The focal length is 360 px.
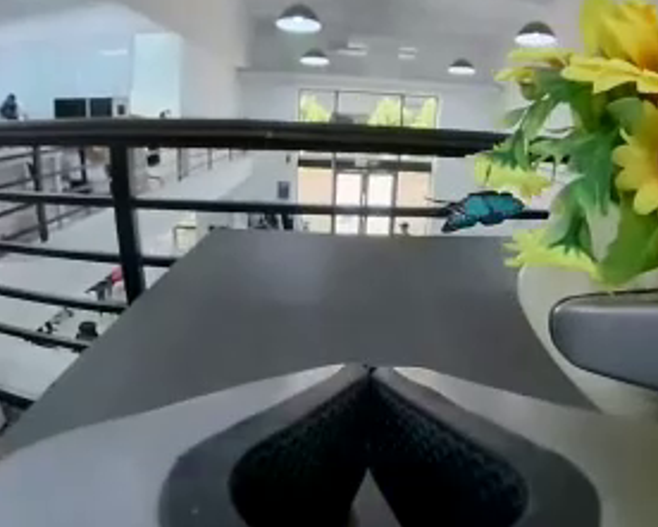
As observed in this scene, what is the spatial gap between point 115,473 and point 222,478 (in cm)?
2.1

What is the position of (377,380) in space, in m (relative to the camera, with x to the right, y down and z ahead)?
(0.014, 0.035, 0.106)

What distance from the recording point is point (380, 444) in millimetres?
109

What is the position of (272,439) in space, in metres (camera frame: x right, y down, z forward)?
(-0.013, 0.040, 0.079)

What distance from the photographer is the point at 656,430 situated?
0.203ft

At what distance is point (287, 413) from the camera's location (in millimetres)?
88

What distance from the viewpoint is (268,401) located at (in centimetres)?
9.4

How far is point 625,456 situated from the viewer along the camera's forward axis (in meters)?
0.058

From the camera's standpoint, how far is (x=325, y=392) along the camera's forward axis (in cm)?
9.9

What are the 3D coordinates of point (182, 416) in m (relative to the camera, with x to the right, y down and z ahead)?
(-0.036, 0.038, 0.086)

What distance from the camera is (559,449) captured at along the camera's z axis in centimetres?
6.6

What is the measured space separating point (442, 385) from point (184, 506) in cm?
7.2

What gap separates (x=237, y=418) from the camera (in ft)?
0.282

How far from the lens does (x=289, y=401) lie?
0.094 metres
